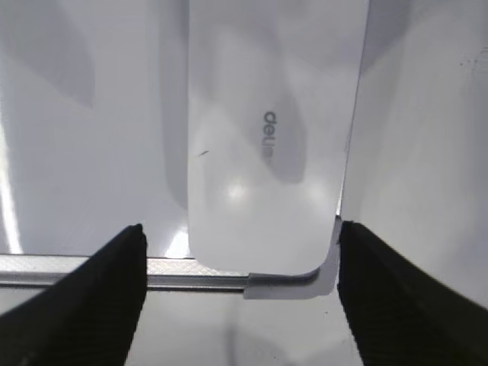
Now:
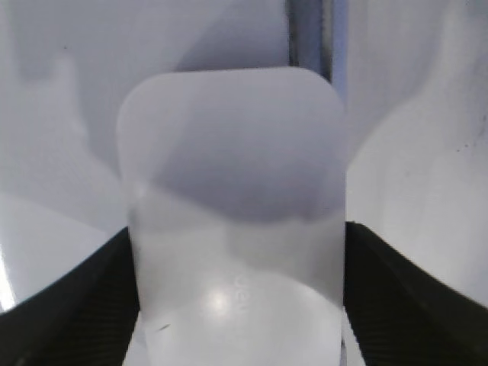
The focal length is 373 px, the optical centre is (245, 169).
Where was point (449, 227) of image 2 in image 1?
[445, 141]
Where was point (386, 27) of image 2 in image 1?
out of view
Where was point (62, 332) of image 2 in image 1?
on the gripper
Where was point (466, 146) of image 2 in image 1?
[468, 66]
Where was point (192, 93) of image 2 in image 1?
out of view
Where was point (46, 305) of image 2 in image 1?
on the gripper
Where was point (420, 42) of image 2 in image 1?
out of view
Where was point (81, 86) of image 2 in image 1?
out of view
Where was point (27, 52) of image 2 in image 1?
out of view
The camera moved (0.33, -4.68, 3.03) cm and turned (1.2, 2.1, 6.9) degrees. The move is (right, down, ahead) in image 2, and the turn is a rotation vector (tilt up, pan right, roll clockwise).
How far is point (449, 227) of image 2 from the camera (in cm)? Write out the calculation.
Match in image 1: (445, 141)
Lens distortion: small
With the camera's turn undone = (445, 141) rotated by (-1.2, -2.1, -6.9) degrees = (423, 127)
Parallax in y = 127 - 227 = -100 px
Pixels from centre = 127 - 169 = -42 px
Depth = (focal length * move down - pixels from centre * move ahead) / parallax = (373 * (-4.68) - (-42) * 3.03) / (-100) = (-1745.64 - (-127.26)) / (-100) = -1618.38 / (-100) = 16.2 cm
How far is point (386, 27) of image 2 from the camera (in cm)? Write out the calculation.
Match in image 1: out of view, so can't triangulate
Depth: about 13.4 cm
